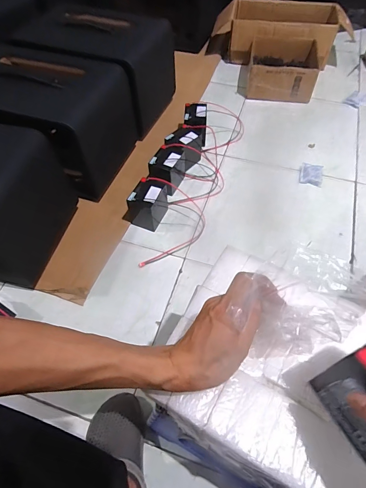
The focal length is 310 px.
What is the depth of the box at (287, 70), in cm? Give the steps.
Edge pixels: (247, 70), (320, 70)
Real span ≈ 27.0 cm
Span in the image = 320 - 247 = 73 px
Depth = focal length * real span / span in the image = 310 * 27.0 / 73 = 114.7 cm
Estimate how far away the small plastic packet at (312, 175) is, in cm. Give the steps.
Edge pixels: (299, 173), (322, 177)
Real span ≈ 7.1 cm
Span in the image = sqrt((322 - 299)^2 + (177 - 173)^2) = 23 px
Depth = focal length * real span / span in the image = 310 * 7.1 / 23 = 95.7 cm
